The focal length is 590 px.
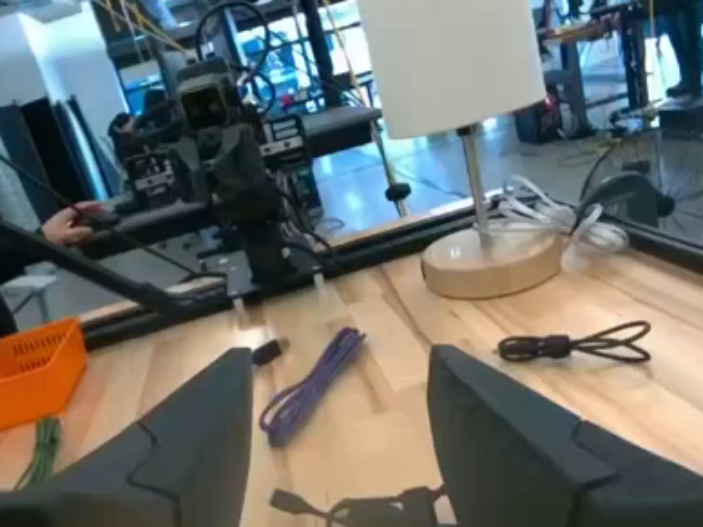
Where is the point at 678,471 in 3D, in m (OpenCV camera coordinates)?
(0.035, 0.023, 0.067)

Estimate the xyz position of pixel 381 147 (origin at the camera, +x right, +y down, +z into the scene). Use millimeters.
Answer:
(65, -268, 1381)

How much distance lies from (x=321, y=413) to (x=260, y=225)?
1.068 feet

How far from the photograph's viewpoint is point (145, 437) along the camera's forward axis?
67mm

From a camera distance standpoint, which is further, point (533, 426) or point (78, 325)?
point (78, 325)

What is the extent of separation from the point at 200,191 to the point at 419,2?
10.29 inches

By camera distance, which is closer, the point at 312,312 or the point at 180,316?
the point at 312,312

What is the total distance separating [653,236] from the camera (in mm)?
611

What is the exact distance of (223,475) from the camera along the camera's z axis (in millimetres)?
75

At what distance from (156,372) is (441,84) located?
0.411m

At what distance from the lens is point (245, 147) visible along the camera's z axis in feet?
1.818

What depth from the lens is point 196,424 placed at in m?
0.071

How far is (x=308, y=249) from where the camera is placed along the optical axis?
77.2 centimetres

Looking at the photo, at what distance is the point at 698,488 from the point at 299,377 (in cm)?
48.8

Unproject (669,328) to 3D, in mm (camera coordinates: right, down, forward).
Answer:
(242, 50, 475)

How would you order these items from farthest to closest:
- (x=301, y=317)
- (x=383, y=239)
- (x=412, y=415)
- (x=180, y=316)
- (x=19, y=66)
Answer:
(x=19, y=66)
(x=383, y=239)
(x=180, y=316)
(x=301, y=317)
(x=412, y=415)

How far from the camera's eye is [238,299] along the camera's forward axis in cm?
73.5

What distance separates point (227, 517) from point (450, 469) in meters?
0.037

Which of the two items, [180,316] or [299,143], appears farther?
[180,316]

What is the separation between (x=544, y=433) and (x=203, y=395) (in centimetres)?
4.4

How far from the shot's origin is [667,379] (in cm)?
41.8

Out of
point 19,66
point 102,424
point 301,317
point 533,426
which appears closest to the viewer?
point 533,426

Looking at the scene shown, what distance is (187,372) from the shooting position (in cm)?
60.3
